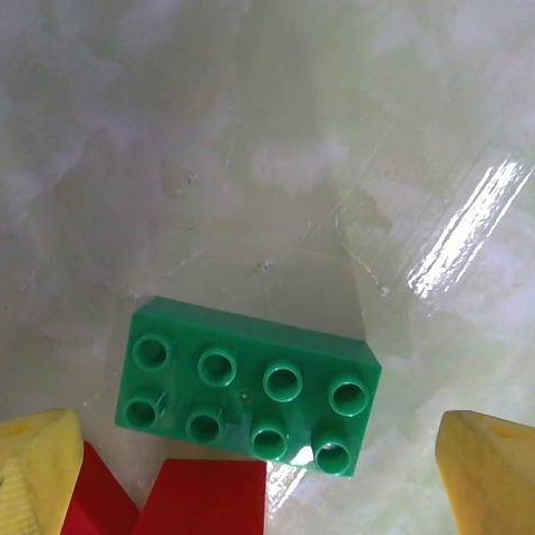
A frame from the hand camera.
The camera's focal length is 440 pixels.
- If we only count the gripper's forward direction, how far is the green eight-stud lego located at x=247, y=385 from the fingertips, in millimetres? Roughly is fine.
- 15 mm.
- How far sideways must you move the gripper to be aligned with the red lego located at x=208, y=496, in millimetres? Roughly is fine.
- 13 mm left.
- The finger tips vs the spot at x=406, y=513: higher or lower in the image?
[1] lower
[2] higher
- 2
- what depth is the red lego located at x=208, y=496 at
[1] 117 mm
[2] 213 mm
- 1
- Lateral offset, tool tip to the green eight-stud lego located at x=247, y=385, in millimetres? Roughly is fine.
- 3 mm left.
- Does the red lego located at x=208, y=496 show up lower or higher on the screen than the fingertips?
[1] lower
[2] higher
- 1
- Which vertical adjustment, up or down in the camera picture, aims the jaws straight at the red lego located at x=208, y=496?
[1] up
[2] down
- 2
